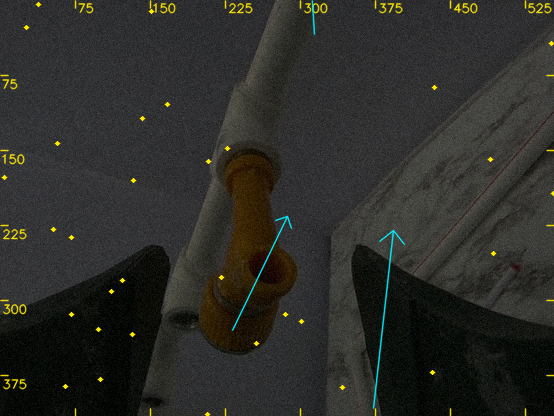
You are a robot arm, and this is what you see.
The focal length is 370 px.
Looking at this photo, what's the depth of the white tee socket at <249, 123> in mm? 198 millimeters
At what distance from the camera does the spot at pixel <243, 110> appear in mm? 198 millimeters
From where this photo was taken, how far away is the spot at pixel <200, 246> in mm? 274 millimeters
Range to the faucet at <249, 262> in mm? 136 millimeters
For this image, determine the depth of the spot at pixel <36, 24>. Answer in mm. 580 millimeters
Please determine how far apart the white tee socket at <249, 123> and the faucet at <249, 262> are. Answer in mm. 91 millimeters
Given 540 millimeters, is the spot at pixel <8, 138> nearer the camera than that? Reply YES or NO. NO
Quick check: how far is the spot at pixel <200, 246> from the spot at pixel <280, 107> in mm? 126 millimeters
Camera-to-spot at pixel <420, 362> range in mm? 80 millimeters
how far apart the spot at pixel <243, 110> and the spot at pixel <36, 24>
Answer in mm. 586 millimeters
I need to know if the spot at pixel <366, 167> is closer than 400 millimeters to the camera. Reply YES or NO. NO
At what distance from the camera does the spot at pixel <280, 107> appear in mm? 202 millimeters
